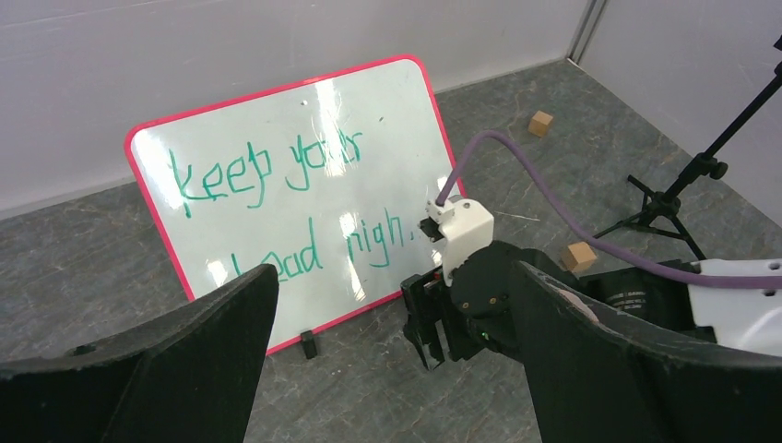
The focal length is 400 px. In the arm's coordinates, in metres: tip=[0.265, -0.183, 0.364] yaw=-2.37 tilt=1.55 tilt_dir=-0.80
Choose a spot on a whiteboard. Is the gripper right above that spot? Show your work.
Whiteboard: pixel (291, 174)
Where the gripper would land: (385, 442)
Error right in the image: about -0.109 m
Error up in the image: about 0.245 m
Image right, in the arm's axes = (cos(yaw), sin(yaw)) = (cos(-2.37), sin(-2.37)) = (-0.717, -0.697)
Image up, in the arm's axes = (-sin(yaw), cos(yaw)) = (0.697, -0.717)
Move = error right * image right + error up * image up = -0.109 * (-0.717, -0.697) + 0.245 * (0.697, -0.717) = (0.249, -0.100) m
Goal = tip + move = (0.265, -0.183) + (0.249, -0.100) = (0.514, -0.283) m
Length of the move = sqrt(0.249^2 + (-0.100)^2) = 0.268 m
Lined up (within 0.02 m)? 0.268 >= 0.02, so no
